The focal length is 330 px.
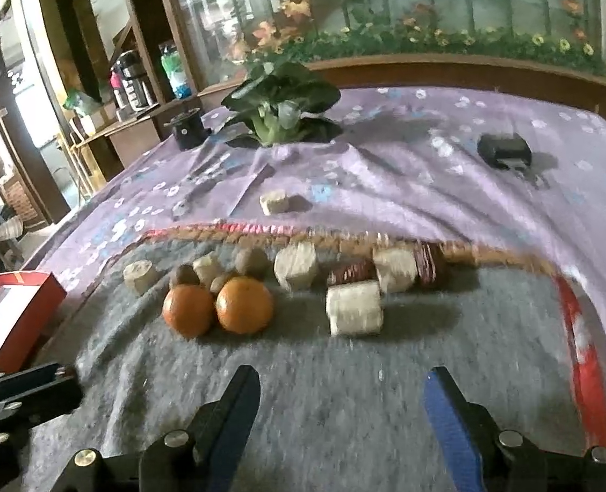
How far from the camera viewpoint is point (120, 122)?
4.952 ft

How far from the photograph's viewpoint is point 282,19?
1.101 metres

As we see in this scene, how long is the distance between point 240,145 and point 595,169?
465mm

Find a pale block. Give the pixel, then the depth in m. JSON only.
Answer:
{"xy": [354, 308], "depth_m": 0.160}

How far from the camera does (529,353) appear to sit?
5.18 inches

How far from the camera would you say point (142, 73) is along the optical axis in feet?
5.047

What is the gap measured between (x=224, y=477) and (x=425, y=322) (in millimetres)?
133

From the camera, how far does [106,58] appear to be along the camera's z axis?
5.472 ft

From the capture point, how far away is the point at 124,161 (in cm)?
163.9

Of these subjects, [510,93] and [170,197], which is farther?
[510,93]

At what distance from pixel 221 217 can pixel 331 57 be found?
43.68 inches

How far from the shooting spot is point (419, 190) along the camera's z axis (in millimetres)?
267

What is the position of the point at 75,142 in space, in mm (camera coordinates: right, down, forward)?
(-1468, -711, 1695)

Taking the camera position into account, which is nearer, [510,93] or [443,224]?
[443,224]

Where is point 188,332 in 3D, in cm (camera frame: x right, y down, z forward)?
(-7.0, 5.0, 18.7)

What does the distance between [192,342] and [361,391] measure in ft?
0.365

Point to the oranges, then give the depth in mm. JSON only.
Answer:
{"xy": [244, 304], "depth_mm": 180}

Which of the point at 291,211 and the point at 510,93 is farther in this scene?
the point at 510,93

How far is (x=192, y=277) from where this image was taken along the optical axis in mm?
221
